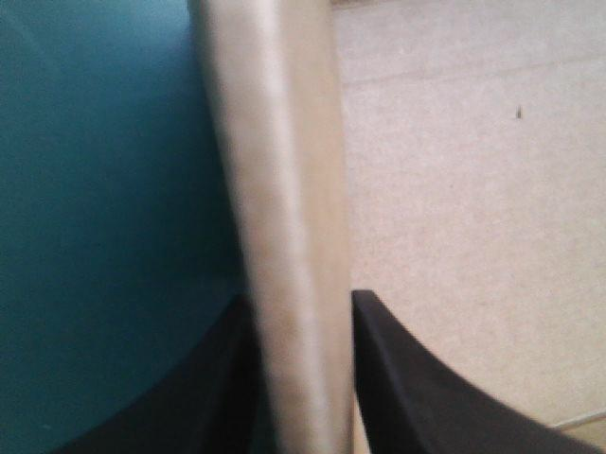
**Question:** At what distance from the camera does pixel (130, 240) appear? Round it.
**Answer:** Pixel (130, 240) sits about 14 centimeters away.

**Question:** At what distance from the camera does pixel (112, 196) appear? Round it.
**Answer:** Pixel (112, 196) sits about 14 centimeters away.

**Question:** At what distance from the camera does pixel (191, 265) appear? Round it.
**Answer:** Pixel (191, 265) sits about 15 centimeters away.

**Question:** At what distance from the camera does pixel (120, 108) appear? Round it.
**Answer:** Pixel (120, 108) sits about 13 centimeters away.

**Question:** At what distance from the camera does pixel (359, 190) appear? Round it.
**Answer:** Pixel (359, 190) sits about 15 centimeters away.

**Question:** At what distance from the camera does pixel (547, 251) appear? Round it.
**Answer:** Pixel (547, 251) sits about 17 centimeters away.

